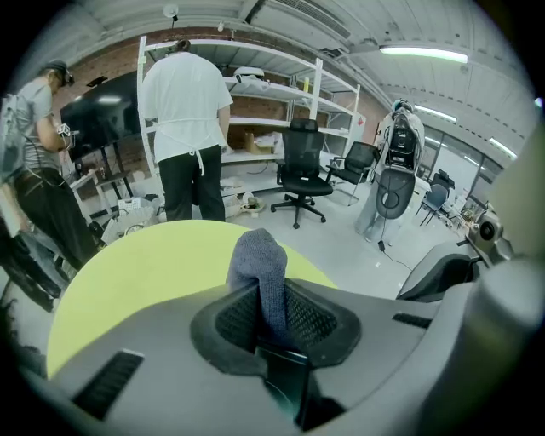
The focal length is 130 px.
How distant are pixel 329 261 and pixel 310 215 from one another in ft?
2.336

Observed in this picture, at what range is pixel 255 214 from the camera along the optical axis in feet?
5.107

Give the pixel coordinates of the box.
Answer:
(285,387)

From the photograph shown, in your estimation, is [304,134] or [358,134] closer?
[304,134]

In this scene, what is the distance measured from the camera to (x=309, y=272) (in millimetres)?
207

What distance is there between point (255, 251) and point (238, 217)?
1519 mm

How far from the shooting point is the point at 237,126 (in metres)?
1.802

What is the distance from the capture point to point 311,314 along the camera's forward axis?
0.227ft

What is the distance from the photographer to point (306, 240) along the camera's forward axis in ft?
4.436

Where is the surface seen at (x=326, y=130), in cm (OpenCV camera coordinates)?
(91.6, -144.4, 189.8)

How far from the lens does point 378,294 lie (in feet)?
2.881

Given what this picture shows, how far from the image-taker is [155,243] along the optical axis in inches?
8.77

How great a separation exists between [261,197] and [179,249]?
1811mm

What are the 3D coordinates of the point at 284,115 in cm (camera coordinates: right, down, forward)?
(21.7, -183.2, 203.4)

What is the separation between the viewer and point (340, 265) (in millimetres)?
1127

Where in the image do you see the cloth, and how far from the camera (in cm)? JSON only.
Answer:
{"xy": [258, 271], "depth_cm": 8.4}

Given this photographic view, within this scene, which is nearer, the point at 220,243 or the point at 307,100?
the point at 220,243

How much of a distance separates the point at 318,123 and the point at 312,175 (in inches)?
66.51

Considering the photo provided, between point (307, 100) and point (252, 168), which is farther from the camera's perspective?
point (252, 168)
